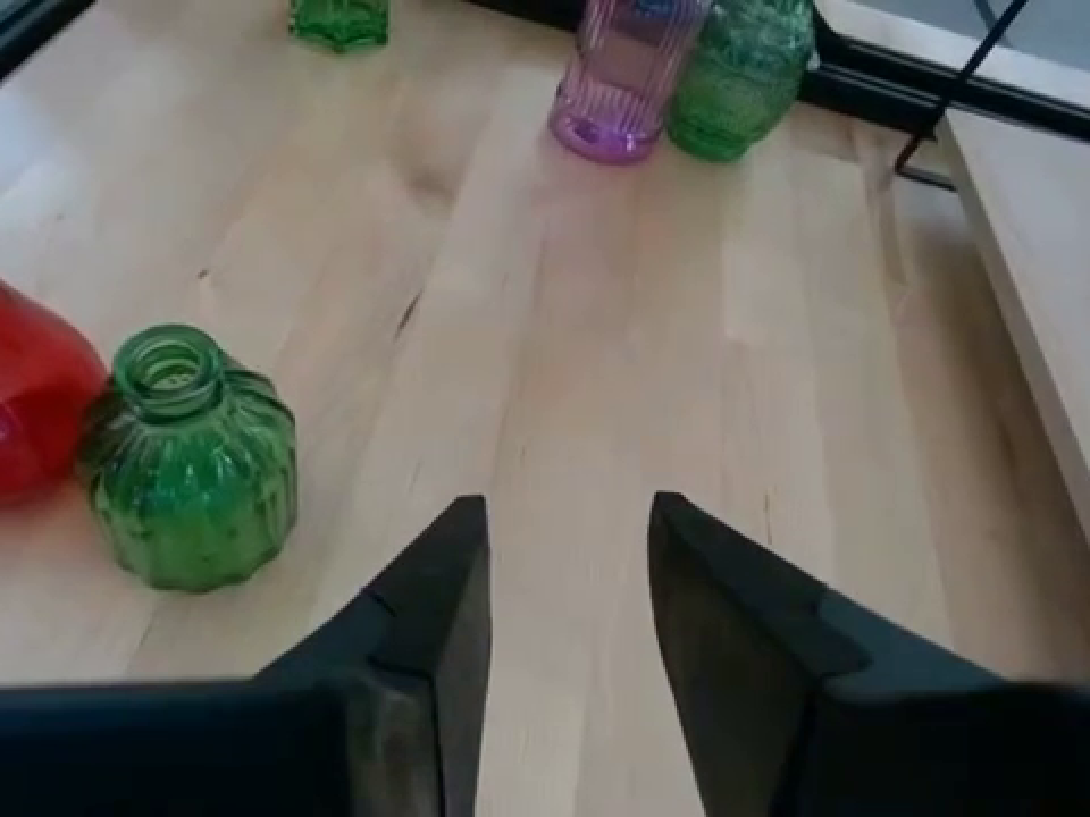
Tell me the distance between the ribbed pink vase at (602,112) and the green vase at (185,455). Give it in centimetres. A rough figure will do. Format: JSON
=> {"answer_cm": 30}
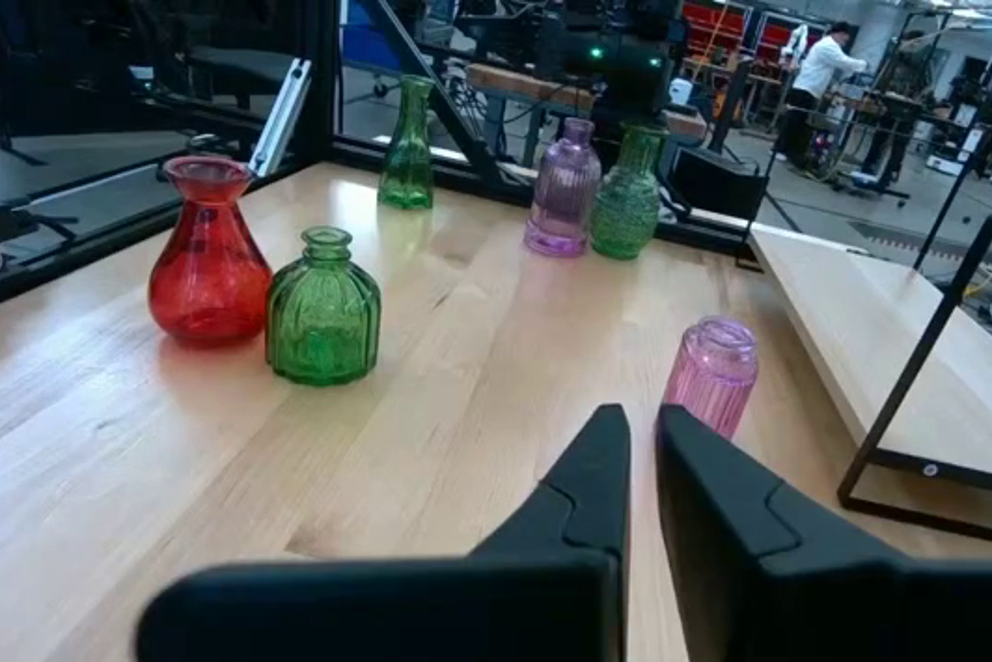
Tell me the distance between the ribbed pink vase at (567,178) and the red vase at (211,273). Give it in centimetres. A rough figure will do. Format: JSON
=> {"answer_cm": 33}
